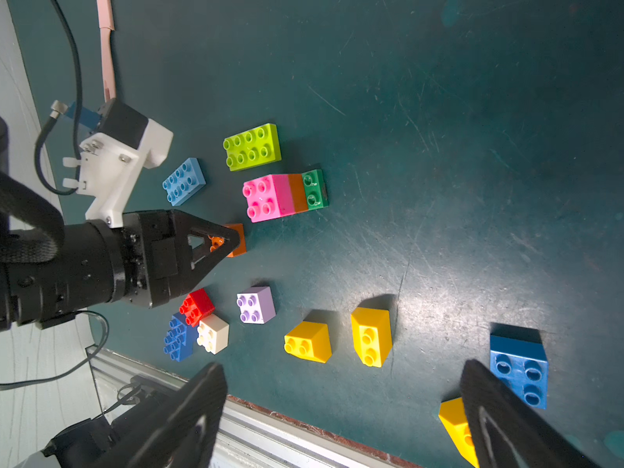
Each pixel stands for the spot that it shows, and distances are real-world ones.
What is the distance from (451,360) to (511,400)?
0.152 m

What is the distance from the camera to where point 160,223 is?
0.720ft

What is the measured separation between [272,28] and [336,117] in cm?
10.3

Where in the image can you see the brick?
(240, 250)

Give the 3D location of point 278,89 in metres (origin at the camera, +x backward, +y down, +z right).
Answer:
(-0.249, -0.127, -0.030)

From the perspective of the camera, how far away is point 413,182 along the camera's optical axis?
0.635ft

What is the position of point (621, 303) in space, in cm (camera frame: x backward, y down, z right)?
(-13.9, 3.9, 18.3)

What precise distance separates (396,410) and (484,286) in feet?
0.448

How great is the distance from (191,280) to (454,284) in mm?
214

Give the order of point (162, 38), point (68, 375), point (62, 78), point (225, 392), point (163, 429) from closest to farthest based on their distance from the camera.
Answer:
point (163, 429)
point (225, 392)
point (162, 38)
point (62, 78)
point (68, 375)

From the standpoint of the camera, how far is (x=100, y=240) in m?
0.198

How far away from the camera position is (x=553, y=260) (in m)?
0.154

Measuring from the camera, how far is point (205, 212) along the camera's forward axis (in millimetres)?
339

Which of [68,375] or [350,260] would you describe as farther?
[68,375]

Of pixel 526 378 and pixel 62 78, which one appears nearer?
pixel 526 378

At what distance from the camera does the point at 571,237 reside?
5.78 inches

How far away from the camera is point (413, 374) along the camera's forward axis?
22.0 centimetres

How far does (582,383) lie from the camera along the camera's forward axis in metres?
0.155
